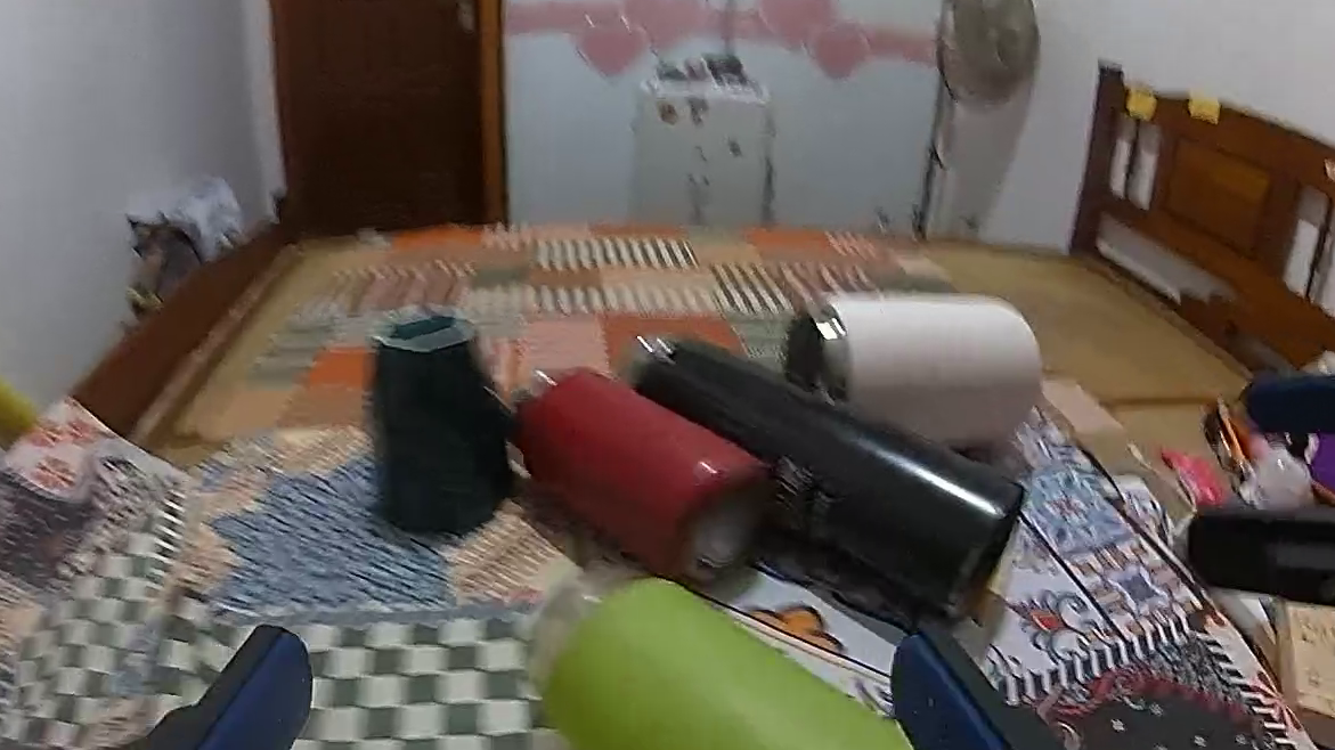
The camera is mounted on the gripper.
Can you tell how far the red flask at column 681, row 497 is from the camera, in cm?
Close to 25.4 cm.
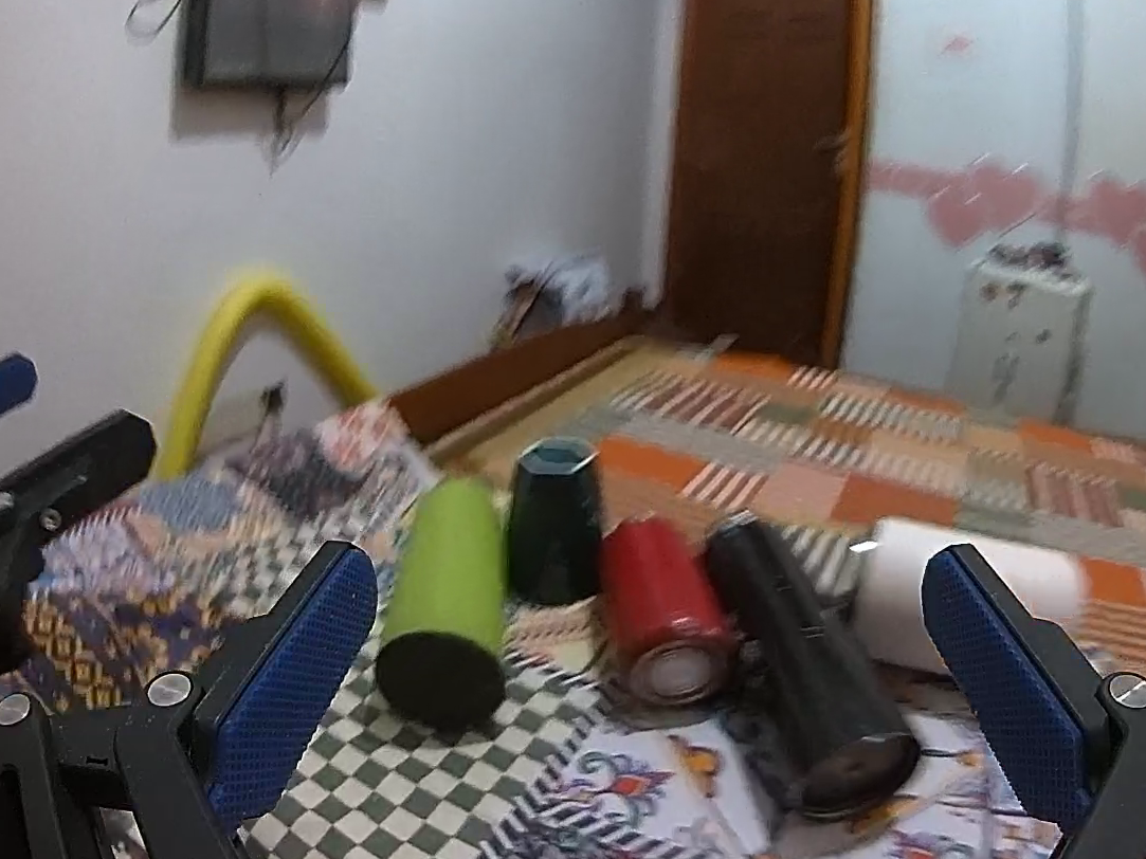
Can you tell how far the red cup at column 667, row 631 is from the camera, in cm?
Close to 29.3 cm.
